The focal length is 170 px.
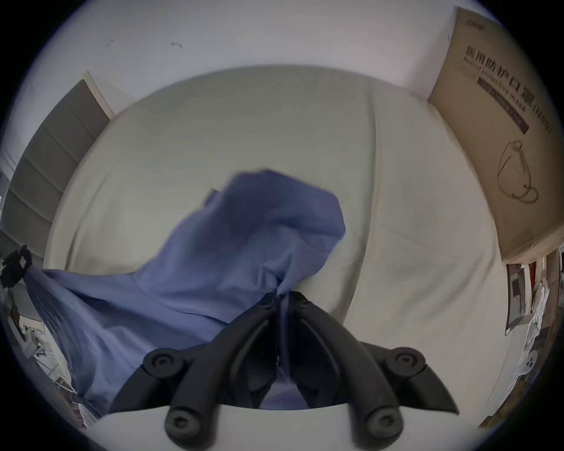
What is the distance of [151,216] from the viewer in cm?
17.1

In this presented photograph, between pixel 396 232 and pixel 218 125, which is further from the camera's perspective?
pixel 218 125

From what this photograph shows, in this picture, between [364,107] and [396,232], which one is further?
[364,107]

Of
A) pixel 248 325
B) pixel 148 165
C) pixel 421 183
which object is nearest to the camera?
pixel 248 325

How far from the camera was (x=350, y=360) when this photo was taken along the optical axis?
45 millimetres

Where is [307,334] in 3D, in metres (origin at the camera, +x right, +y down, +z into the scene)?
(0.012, 0.052, 0.069)

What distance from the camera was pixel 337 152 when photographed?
18.7 cm

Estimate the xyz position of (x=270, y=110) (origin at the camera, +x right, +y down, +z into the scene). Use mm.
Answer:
(-18, -187, 229)

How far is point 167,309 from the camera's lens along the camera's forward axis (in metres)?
0.14

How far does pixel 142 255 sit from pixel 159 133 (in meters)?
0.25

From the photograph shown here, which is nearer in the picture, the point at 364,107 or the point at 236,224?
the point at 236,224

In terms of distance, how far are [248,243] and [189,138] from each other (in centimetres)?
20.8

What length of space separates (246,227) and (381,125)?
0.26 m

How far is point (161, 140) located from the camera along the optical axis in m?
0.23

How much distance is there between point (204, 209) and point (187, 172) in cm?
7.6

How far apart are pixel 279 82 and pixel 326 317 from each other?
0.41 m

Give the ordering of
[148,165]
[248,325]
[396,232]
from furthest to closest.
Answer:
[148,165] > [396,232] > [248,325]

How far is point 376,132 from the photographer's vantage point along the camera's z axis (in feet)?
0.66

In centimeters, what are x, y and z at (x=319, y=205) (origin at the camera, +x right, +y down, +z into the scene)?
(3.6, -1.9, 15.6)

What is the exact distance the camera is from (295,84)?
27.0cm

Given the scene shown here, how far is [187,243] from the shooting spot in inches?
5.81

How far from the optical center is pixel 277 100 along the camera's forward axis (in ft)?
0.79

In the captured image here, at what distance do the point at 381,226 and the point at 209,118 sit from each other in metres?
0.31
